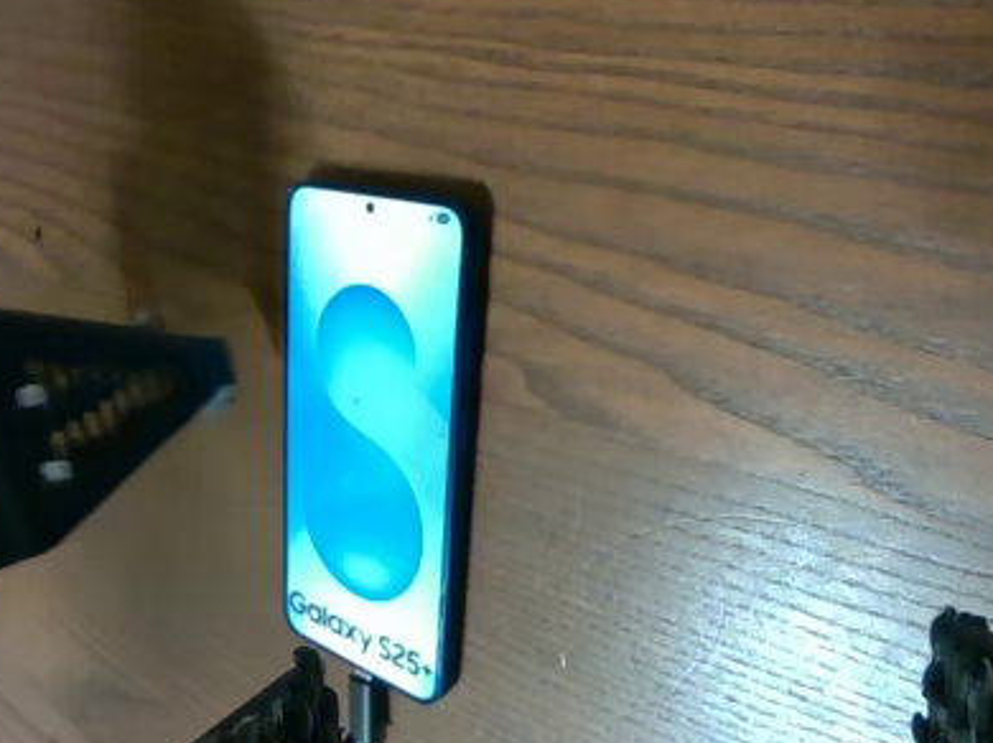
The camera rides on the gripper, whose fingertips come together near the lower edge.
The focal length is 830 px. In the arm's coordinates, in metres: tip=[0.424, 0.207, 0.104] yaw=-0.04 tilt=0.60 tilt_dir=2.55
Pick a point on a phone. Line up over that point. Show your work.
Phone: pixel (385, 446)
Spot straight below the gripper: (852, 511)
Offset right in the image ≈ -0.140 m
Offset up in the image ≈ 0.004 m
Image right, in the arm's axes = (cos(yaw), sin(yaw)) = (cos(-0.04), sin(-0.04)) = (0.999, -0.040)
Image up, in the arm's axes = (-sin(yaw), cos(yaw)) = (0.040, 0.999)
Move = offset right · image right + offset up · image up = -0.140 · (0.999, -0.040) + 0.004 · (0.040, 0.999) = (-0.140, 0.010) m
Target = tip + move = (0.424, 0.207) + (-0.140, 0.010) = (0.284, 0.217) m
Distance to move = √((-0.140)² + 0.010²) = 0.140 m
Lined up before moving (within 0.02 m)? 0.140 ≥ 0.02, so no
